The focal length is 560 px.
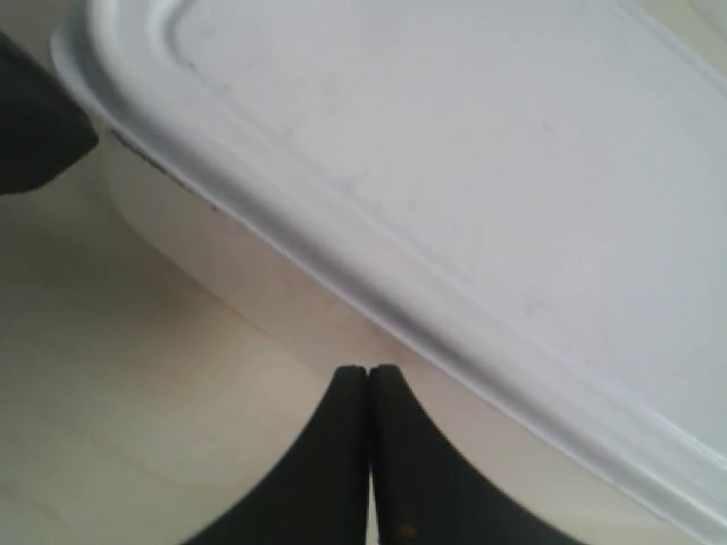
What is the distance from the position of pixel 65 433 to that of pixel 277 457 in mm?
56

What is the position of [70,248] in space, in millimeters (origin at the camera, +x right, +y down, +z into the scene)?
(-84, -1, 164)

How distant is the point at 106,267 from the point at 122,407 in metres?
0.041

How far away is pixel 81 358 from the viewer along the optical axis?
0.154 m

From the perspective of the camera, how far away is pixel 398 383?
0.106m

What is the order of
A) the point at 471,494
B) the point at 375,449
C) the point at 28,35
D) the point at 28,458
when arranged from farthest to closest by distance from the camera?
1. the point at 28,35
2. the point at 28,458
3. the point at 375,449
4. the point at 471,494

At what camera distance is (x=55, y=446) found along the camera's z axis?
143mm

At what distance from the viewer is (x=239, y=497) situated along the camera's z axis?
155mm

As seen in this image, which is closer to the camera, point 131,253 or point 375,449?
point 375,449

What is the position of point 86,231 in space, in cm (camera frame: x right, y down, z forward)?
(-8.1, -0.6, 16.7)

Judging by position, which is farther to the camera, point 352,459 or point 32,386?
point 32,386

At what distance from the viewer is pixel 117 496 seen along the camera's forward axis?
0.474 feet

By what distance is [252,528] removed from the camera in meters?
0.064

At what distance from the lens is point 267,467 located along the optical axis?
6.30 inches

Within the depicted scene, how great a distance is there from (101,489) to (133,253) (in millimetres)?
65

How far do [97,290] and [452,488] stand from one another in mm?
127

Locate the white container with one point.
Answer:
(454, 149)

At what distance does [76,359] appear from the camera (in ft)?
0.502
